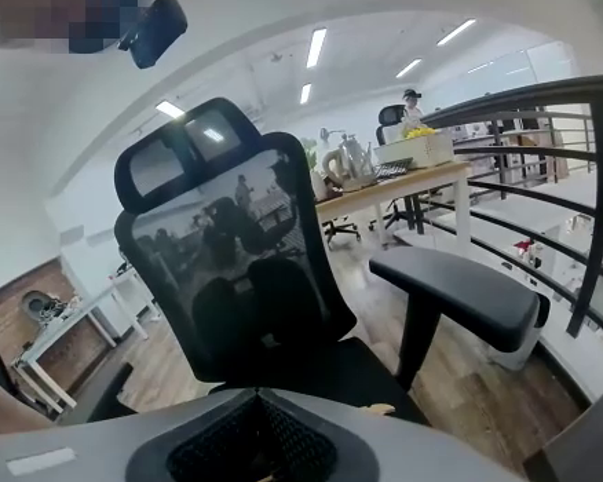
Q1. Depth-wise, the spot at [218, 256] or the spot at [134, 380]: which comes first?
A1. spot at [218, 256]

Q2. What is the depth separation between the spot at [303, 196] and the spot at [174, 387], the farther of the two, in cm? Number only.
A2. 56.5

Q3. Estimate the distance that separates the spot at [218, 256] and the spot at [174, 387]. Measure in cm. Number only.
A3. 134.6

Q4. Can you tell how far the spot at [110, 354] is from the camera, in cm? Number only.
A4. 165.7

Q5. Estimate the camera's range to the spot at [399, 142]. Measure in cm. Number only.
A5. 98.2

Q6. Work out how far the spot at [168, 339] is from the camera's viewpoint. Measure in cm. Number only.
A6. 171.5

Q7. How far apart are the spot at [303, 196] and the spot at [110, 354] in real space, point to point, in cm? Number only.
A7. 299.8

